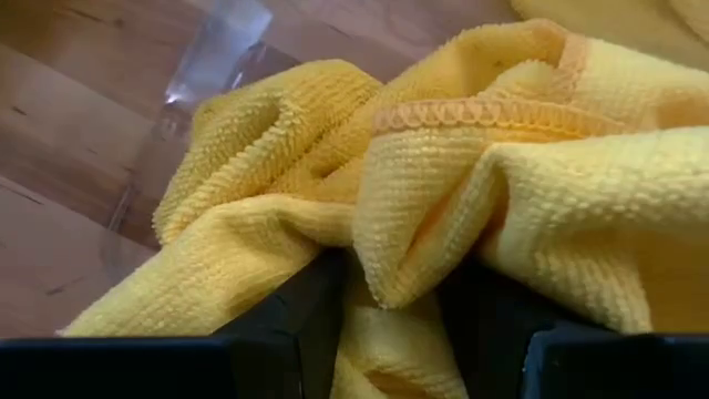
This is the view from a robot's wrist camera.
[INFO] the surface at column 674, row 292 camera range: 6.9 cm.
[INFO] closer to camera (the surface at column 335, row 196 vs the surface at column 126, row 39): The surface at column 335, row 196.
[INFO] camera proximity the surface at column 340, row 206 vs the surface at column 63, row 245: The surface at column 340, row 206.
